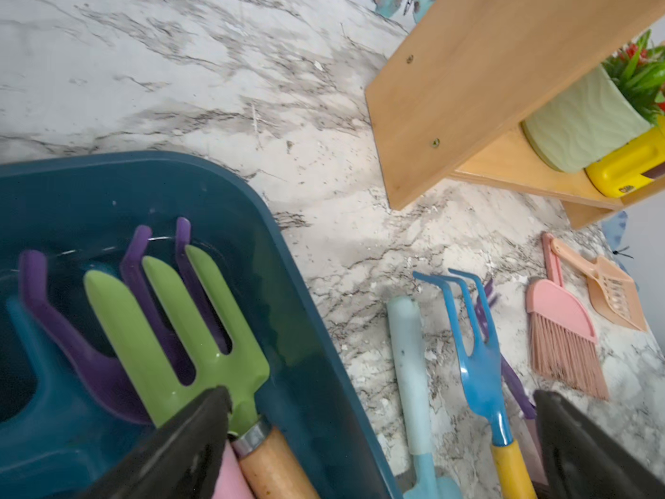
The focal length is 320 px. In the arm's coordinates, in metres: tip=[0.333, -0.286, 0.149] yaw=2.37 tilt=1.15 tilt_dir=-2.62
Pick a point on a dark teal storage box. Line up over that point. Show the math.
Dark teal storage box: at (72, 203)
Where the gripper would land: (277, 428)
Offset right in the image ≈ -0.118 m
Offset up in the image ≈ 0.081 m
Image right, in the arm's axes = (cos(yaw), sin(yaw)) = (cos(2.37), sin(2.37)) = (-0.717, 0.697)
Image up, in the arm's axes = (-sin(yaw), cos(yaw)) = (-0.697, -0.717)
Move = offset right · image right + offset up · image up = -0.118 · (-0.717, 0.697) + 0.081 · (-0.697, -0.717) = (0.028, -0.140) m
Target = tip + move = (0.333, -0.286) + (0.028, -0.140) = (0.361, -0.426) m
Distance to move = √(0.028² + (-0.140)²) = 0.143 m
Already lined up (within 0.02 m)? 0.143 ≥ 0.02, so no
